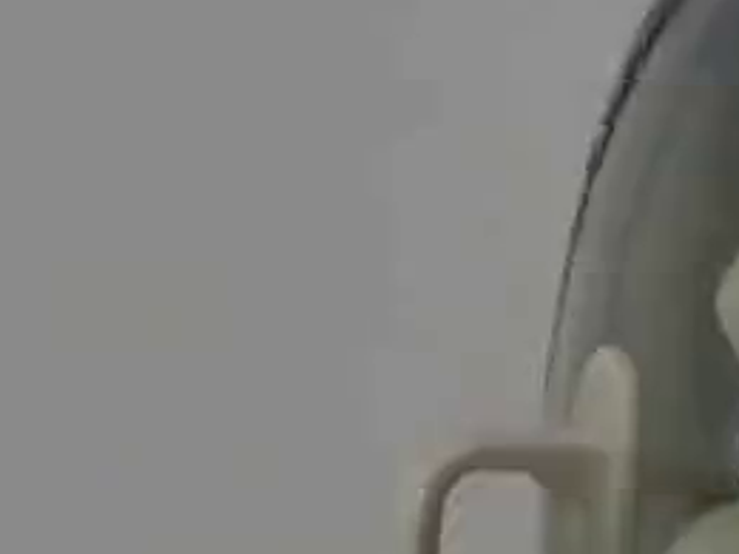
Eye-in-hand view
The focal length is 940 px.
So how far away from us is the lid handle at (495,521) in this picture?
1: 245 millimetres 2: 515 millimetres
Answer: 2
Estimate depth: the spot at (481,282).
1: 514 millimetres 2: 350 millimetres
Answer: 1
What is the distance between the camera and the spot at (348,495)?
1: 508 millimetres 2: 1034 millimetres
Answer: 1
